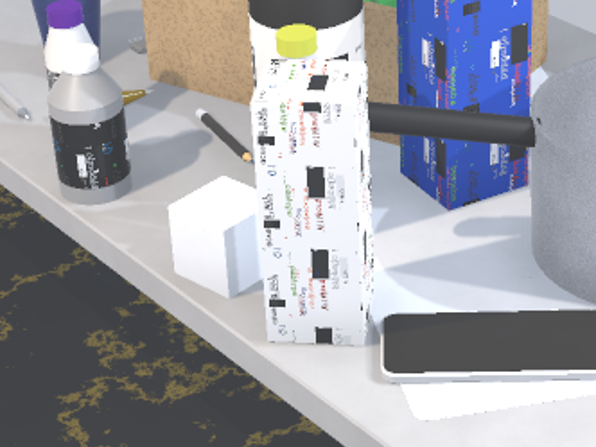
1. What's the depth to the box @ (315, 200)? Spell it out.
One hundred twenty-two centimetres
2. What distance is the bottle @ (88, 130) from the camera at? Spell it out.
One hundred forty-three centimetres
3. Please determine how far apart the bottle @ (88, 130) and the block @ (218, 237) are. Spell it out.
Eighteen centimetres
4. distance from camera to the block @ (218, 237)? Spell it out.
One hundred thirty-one centimetres
